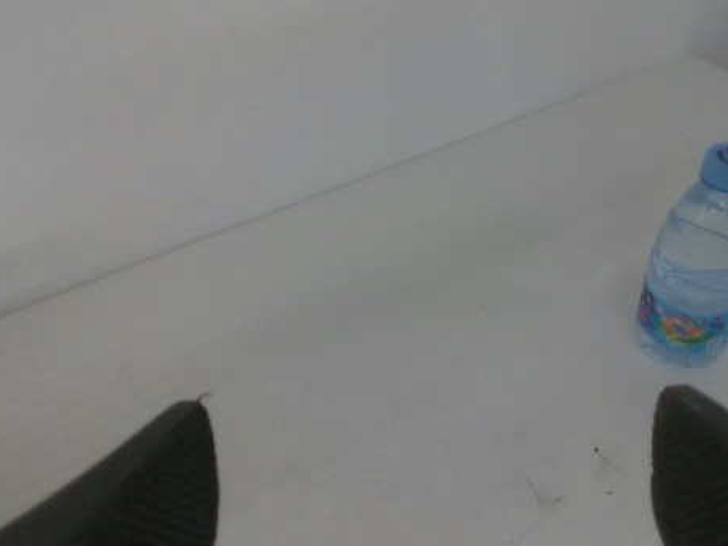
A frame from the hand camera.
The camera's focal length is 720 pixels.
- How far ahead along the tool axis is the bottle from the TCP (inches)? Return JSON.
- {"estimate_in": 12.2}
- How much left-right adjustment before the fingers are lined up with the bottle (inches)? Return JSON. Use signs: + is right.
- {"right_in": 6.9}
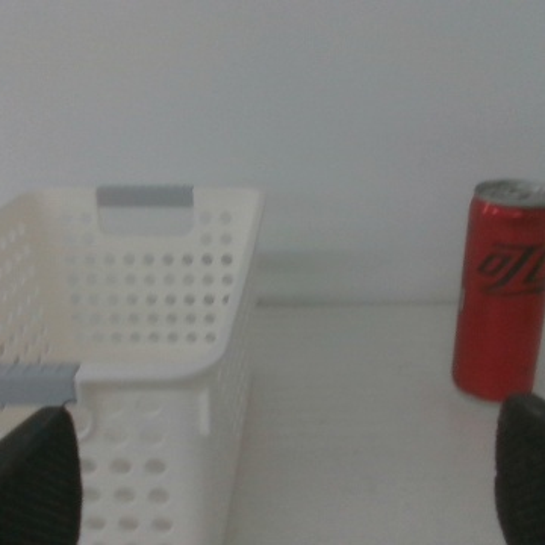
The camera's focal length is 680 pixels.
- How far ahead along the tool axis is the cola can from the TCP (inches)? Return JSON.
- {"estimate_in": 11.9}
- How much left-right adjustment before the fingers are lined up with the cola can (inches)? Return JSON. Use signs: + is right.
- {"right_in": 6.0}
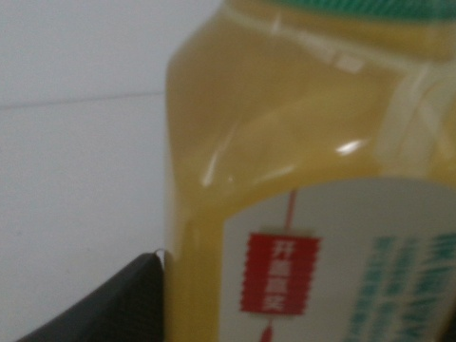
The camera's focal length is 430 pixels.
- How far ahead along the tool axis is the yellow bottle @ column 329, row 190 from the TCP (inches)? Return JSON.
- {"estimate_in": 5.6}
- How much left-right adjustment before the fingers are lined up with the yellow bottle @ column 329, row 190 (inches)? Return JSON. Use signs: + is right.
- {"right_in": 1.0}
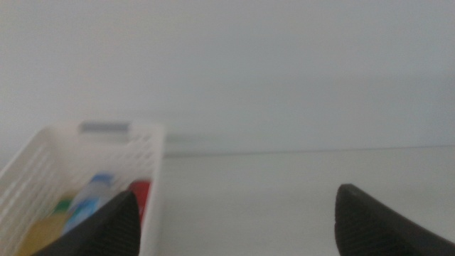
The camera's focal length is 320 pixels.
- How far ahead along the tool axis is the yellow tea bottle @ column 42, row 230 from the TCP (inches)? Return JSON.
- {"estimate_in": 10.5}
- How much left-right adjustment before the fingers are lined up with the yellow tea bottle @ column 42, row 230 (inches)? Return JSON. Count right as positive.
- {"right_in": -10.3}
